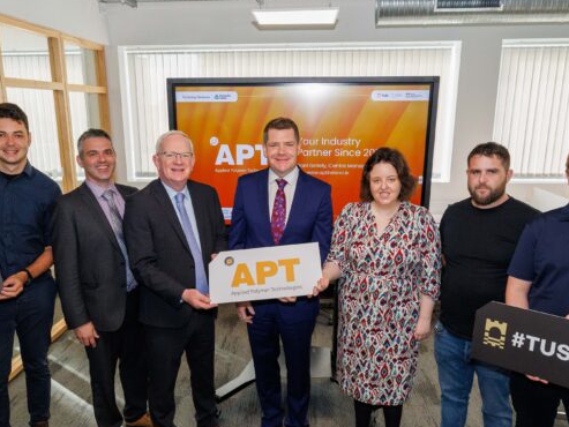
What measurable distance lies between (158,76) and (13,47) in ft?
5.50

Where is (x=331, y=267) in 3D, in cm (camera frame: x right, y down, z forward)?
(24, 29, 270)

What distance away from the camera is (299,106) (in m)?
4.44

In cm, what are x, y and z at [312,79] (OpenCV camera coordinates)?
(21, -104, 441)

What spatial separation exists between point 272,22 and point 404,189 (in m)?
2.32

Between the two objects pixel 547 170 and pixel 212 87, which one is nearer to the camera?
pixel 212 87

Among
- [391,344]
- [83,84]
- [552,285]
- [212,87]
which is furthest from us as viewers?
[83,84]

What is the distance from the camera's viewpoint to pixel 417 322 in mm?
2604

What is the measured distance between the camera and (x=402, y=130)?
4377 mm

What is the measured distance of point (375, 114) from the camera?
14.4 ft

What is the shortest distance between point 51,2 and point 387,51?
11.7 ft

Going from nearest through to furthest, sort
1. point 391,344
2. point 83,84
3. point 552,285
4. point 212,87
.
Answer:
point 552,285 → point 391,344 → point 212,87 → point 83,84

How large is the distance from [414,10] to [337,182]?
1855 mm

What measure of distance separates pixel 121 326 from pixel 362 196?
144 centimetres

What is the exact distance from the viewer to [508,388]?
2.56m

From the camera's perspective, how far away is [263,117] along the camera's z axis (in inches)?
175

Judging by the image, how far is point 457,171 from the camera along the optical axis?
6.48m

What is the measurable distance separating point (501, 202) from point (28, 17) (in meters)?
4.03

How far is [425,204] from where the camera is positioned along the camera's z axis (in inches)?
174

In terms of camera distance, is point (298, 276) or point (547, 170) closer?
point (298, 276)

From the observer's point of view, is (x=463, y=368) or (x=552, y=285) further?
(x=463, y=368)

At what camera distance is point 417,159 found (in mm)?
4413

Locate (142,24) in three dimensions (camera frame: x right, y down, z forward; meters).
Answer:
(-1.65, -2.12, 6.32)
